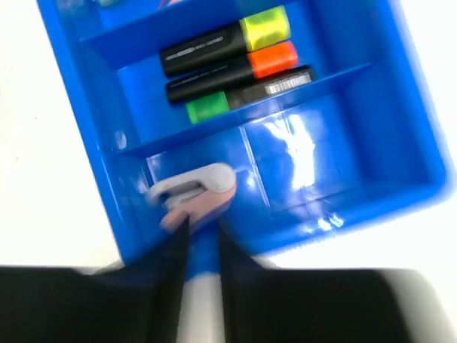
<question>How far forward along the gripper's pointing direction does the blue tray at (333, 154) sit relative to the gripper's fingertips? Reply in plain English.</question>
<answer>About 9.3 cm.</answer>
<question>Tell me whether the blue tray at (333, 154) sits left of the fingers. Yes or no?</question>
<answer>No.</answer>
